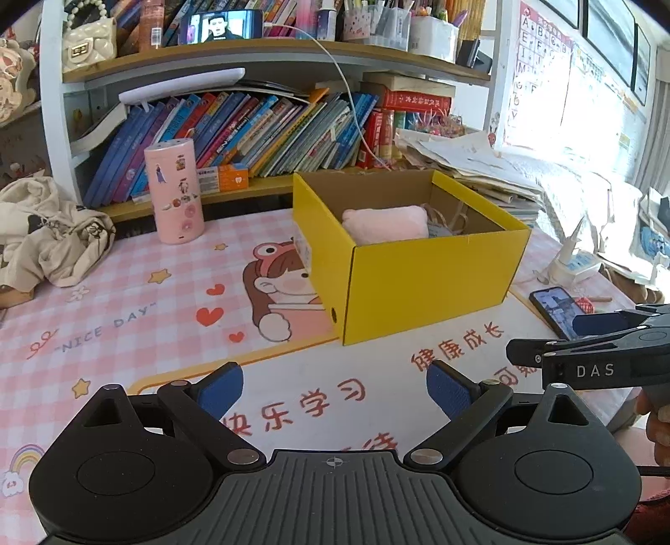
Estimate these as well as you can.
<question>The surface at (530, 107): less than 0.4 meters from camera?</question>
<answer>no</answer>
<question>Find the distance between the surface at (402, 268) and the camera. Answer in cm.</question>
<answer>28.3</answer>
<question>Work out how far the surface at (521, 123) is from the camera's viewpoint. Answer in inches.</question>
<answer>41.7</answer>
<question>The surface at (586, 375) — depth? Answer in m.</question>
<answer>0.114</answer>
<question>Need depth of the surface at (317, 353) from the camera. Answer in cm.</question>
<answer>31.4</answer>
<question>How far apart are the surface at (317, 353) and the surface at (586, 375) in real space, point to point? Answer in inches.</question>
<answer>9.7</answer>
